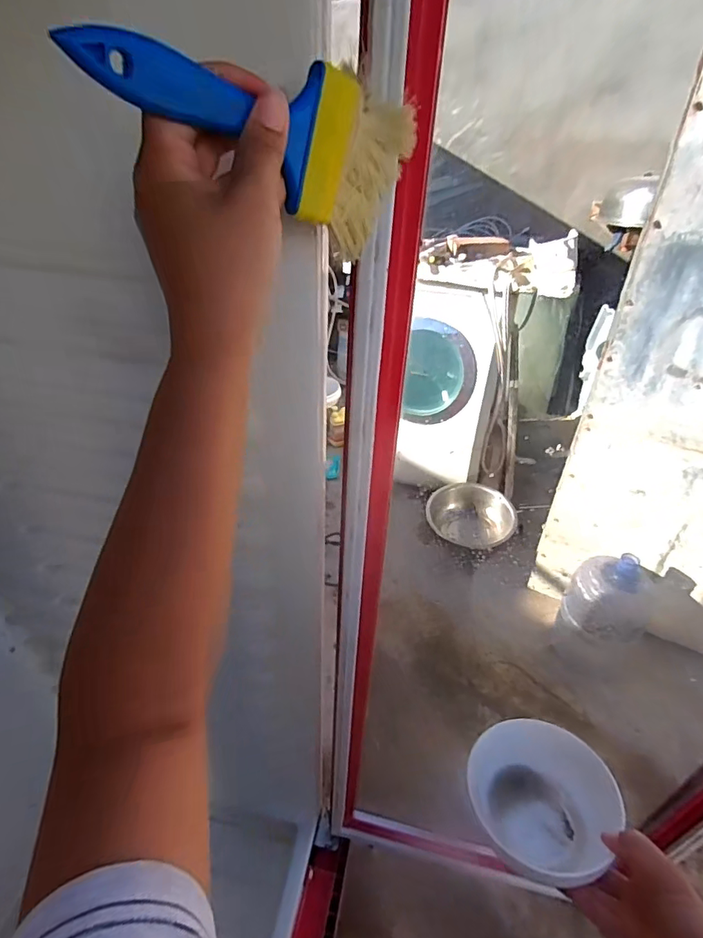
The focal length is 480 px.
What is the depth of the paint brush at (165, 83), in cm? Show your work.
Edge pixels: (49, 30), (361, 254)
Real span parallel to the image plane ~ 18.9 cm
Span in pixels = sqrt((361 - 49)**2 + (254 - 30)**2) = 384 px
Distance from the camera = focal length * real span / span in pixels = 480 * 18.9 / 384 = 23.6 cm
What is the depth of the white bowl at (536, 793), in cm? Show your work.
Edge pixels: (547, 721), (547, 886)
Real span parallel to the image plane ~ 16.5 cm
Span in pixels = 886 - 721 = 165 px
Distance from the camera = focal length * real span / span in pixels = 480 * 16.5 / 165 = 48.0 cm
